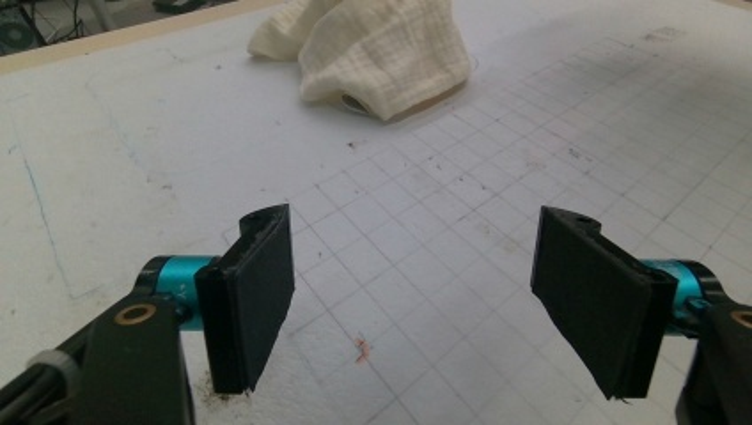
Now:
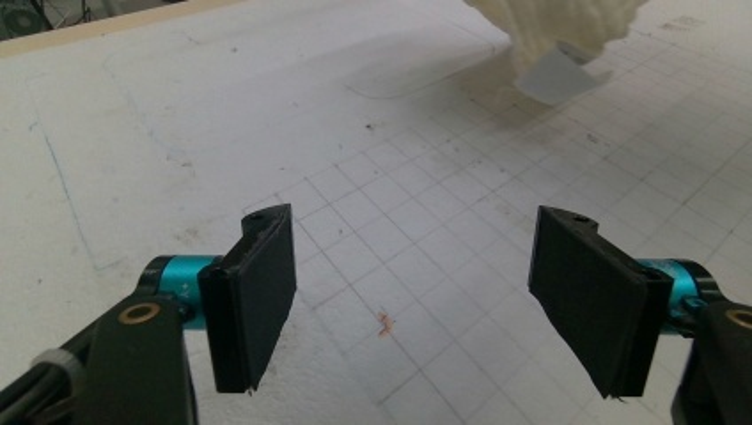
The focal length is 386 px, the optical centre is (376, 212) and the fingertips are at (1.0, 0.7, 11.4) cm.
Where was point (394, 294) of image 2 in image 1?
[372, 319]
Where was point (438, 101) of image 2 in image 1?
[421, 118]
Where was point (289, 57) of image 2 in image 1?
[274, 74]
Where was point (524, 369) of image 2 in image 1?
[500, 394]
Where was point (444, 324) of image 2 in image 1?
[422, 350]
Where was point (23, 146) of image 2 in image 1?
[2, 170]
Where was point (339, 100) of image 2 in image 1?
[322, 117]
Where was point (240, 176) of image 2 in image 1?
[220, 198]
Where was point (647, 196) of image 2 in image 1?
[627, 212]
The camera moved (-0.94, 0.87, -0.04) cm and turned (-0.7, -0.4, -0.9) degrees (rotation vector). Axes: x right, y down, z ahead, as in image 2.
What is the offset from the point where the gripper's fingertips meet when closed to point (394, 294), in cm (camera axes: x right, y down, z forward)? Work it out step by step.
Match in image 1: (372, 319)
Lens distortion: small
With the camera's turn undone = (372, 319) rotated by (0.7, 0.4, 0.9) degrees = (373, 314)
Parallax in x = 373 - 394 = -21 px
Pixels from centre = 373 - 376 = -3 px
Depth = (focal length · move right - pixels from centre · move ahead) / parallax = (386 · (-0.94) - (-3) · (-0.04)) / (-21) = (-362.84 - 0.12) / (-21) = -362.96 / (-21) = 17.3 cm
Right of the camera = (x - centre x) · depth / focal length = (394 - 376) · 17.3 / 386 = 0.8 cm
Down from the camera = (y - centre y) · depth / focal length = (294 - 212) · 17.3 / 386 = 3.7 cm
Offset = (right, down, depth) - fingertips = (0.8, 3.7, 17.3) - (1.0, 0.7, 11.4) = (-0.2, 3.0, 5.9) cm
Between the fingers? no
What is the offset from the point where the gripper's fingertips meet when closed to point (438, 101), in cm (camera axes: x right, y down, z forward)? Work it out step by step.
Match in image 1: (421, 118)
Lens distortion: small
With the camera's turn undone = (421, 118) rotated by (0.7, 0.4, 0.9) degrees = (425, 114)
Parallax in x = 425 - 438 = -13 px
Pixels from centre = 425 - 376 = 49 px
Depth = (focal length · move right - pixels from centre · move ahead) / parallax = (386 · (-0.94) - 49 · (-0.04)) / (-13) = (-362.84 - (-1.96)) / (-13) = -360.88 / (-13) = 27.8 cm
Right of the camera = (x - centre x) · depth / focal length = (438 - 376) · 27.8 / 386 = 4.5 cm
Down from the camera = (y - centre y) · depth / focal length = (101 - 212) · 27.8 / 386 = -8.0 cm
Offset = (right, down, depth) - fingertips = (4.5, -8.0, 27.8) - (1.0, 0.7, 11.4) = (3.5, -8.7, 16.4) cm
Between the fingers? no
